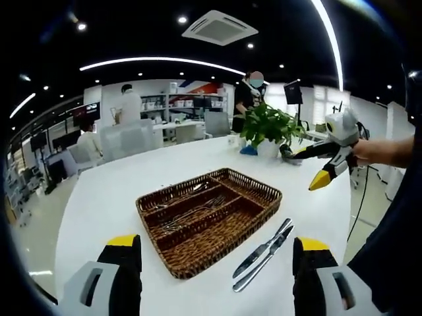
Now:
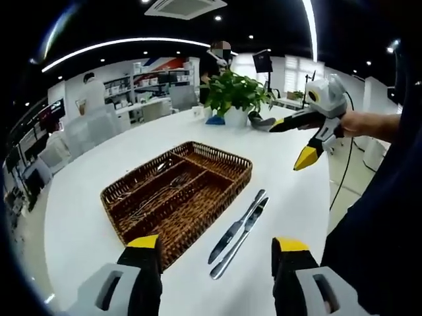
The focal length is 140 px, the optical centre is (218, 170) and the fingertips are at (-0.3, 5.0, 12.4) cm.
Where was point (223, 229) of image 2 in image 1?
[250, 250]
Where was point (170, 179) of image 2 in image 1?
[205, 200]
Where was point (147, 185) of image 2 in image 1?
[183, 201]
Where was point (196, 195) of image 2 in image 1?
[228, 218]
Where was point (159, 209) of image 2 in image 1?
[194, 224]
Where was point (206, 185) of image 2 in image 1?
[238, 209]
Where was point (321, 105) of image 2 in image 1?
[336, 135]
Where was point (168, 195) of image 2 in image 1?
[202, 213]
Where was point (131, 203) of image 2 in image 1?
[166, 214]
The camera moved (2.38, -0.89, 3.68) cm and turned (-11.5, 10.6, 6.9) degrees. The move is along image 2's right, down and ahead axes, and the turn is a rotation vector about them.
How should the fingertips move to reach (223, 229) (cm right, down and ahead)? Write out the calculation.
In image 1: (250, 250)
Lens distortion: too large to triangulate
Estimated depth ≈ 25.7 cm
Right of the camera ≈ 1.0 cm
Down from the camera ≈ 11.6 cm
From the fingertips = (right, down, depth) - fingertips = (1.0, 11.6, 25.7) - (-0.3, 5.0, 12.4) = (1.3, 6.6, 13.3) cm
Is that point where the fingertips would close? no
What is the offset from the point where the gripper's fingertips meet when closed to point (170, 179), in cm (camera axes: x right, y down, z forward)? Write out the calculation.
In image 1: (205, 200)
Lens distortion: too large to triangulate
Estimated depth ≈ 35.7 cm
Right of the camera ≈ -13.0 cm
Down from the camera ≈ 2.4 cm
From the fingertips = (right, down, depth) - fingertips = (-13.0, 2.4, 35.7) - (-0.3, 5.0, 12.4) = (-12.7, -2.6, 23.3) cm
Is that point where the fingertips would close? no
